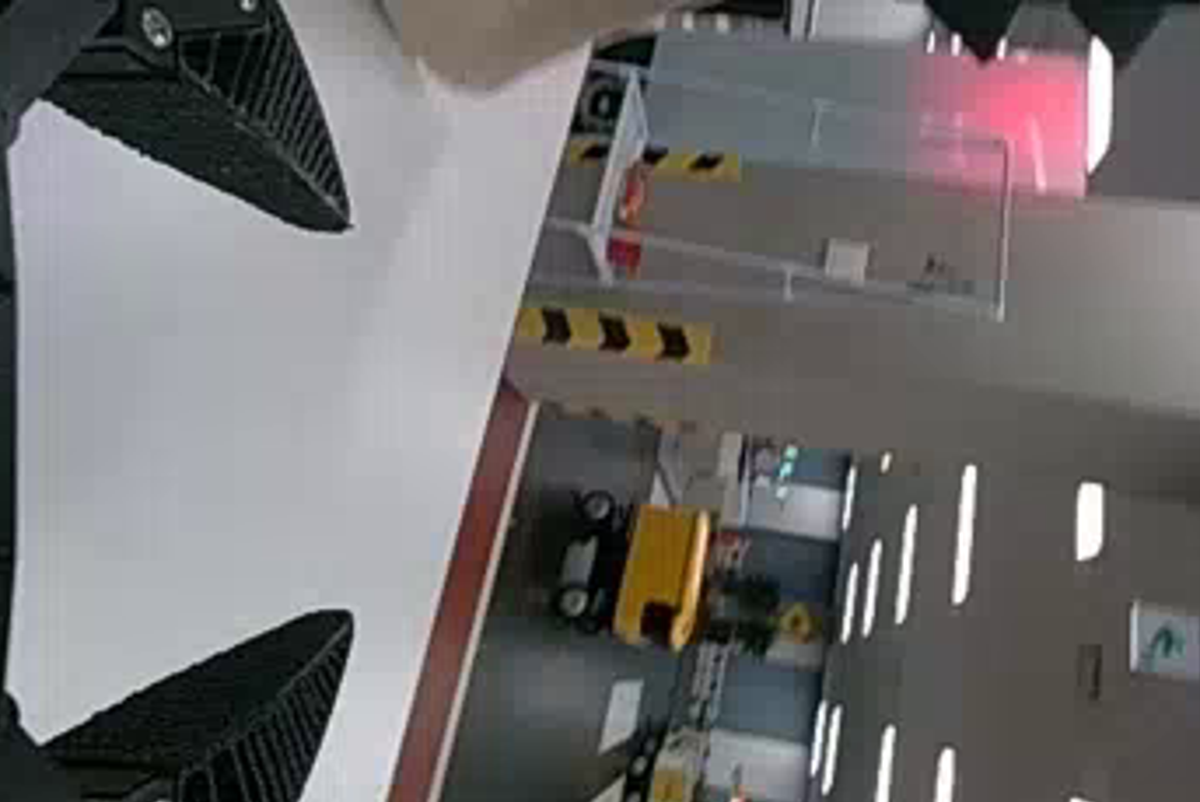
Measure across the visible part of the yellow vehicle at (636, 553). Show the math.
Physical size: about 71.5 cm
Endpoints: (622, 638), (644, 506)
Size in the image = sqrt((644 - 622)^2 + (638 - 506)^2) = 134 px
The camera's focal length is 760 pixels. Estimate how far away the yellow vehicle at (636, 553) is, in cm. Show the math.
Depth = focal length * physical size / size in the image = 760 * 71.5 / 134 = 405.5 cm
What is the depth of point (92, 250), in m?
0.28
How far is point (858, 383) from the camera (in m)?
2.27
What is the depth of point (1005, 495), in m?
5.50
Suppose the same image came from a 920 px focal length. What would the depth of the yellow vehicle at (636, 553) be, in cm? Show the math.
Depth = focal length * physical size / size in the image = 920 * 71.5 / 134 = 490.9 cm
